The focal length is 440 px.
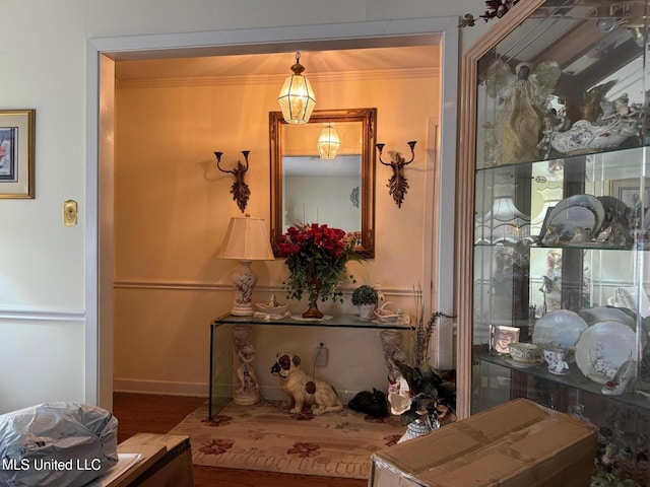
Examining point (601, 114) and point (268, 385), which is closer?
point (601, 114)

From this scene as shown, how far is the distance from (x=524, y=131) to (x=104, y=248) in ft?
6.51

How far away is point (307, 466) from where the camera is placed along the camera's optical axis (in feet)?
7.75

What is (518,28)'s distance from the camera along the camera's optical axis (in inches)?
60.5

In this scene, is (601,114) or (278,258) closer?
(601,114)

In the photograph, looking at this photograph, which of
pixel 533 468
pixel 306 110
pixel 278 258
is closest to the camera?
pixel 533 468

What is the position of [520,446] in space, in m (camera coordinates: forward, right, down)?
(0.86, 0.38, 0.40)

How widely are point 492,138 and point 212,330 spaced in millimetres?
2046

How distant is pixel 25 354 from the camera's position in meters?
2.26

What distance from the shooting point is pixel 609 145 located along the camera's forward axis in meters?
1.34

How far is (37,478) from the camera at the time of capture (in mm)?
1073

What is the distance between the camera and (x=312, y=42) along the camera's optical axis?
2004 mm

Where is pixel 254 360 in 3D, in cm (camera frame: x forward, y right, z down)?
(330, -53, 88)

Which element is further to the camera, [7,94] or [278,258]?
[278,258]

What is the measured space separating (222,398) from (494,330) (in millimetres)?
2133

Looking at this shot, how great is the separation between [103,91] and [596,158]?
2.17 metres

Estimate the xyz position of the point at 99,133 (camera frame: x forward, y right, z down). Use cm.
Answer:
(216, -111, -54)

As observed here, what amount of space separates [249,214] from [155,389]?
1.58 metres

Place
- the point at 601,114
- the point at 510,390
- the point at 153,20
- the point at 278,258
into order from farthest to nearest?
the point at 278,258
the point at 153,20
the point at 510,390
the point at 601,114

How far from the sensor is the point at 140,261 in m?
3.47

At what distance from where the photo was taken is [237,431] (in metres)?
2.77

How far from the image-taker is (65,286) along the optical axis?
221 cm

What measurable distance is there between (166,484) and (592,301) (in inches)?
62.6
